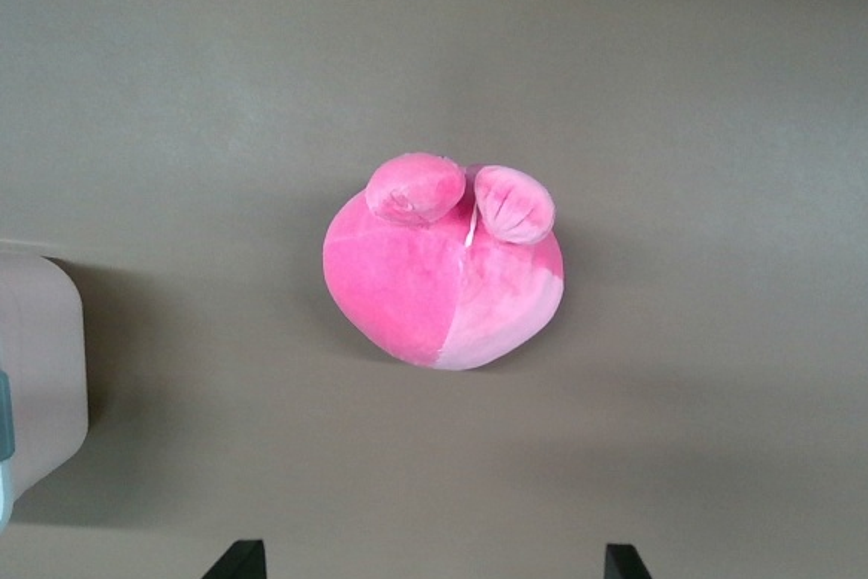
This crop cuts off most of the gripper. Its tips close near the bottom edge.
Input: Along the gripper's pointing direction, how far is the fingertip plane from the toy seen at (444, 258) (cm)?
Output: 22.1cm
Input: What is the up/down distance the TCP must travel in the tool frame to align with the toy seen at (444, 258) (cm)?
Output: Up: 9.3cm
